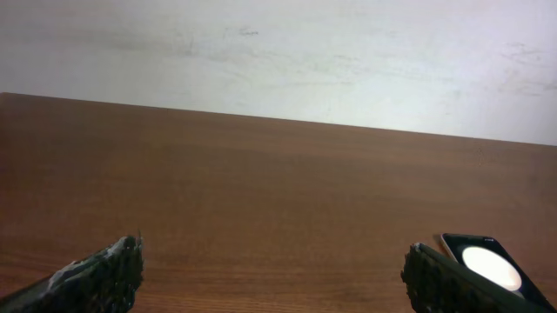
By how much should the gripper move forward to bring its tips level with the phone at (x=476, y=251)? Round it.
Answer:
approximately 18 cm
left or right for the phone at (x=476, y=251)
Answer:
right
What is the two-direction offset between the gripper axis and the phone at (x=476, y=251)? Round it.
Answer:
right: 24 cm; down: 18 cm
